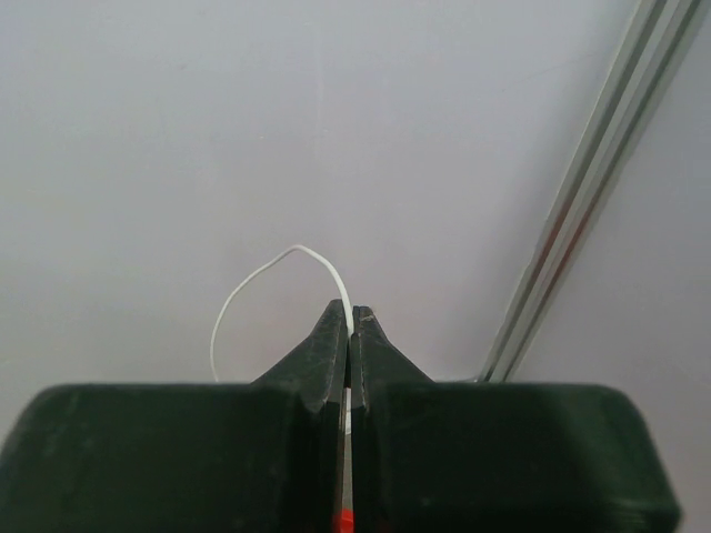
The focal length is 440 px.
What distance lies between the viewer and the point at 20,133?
0.248 metres

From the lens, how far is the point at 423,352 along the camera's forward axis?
1.735 ft

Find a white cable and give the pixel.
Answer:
(236, 290)

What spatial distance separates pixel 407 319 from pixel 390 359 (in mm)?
382

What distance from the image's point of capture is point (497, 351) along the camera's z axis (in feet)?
1.880

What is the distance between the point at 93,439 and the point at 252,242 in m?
0.321

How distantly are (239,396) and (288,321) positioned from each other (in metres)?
0.392

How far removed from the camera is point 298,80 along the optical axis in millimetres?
272

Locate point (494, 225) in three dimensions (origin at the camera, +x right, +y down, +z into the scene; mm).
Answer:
(131, -38, 414)

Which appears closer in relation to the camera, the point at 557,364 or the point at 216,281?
the point at 216,281

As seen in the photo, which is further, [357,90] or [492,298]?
[492,298]

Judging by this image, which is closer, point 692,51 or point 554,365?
point 692,51

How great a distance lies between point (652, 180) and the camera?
0.350 m

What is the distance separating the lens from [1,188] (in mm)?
264

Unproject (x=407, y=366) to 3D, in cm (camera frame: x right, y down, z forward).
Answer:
(1.0, 2.1, 9.0)

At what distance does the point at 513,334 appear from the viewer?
0.538 metres

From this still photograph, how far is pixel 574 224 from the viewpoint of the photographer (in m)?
0.415

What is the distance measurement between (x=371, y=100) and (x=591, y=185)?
22.2 centimetres
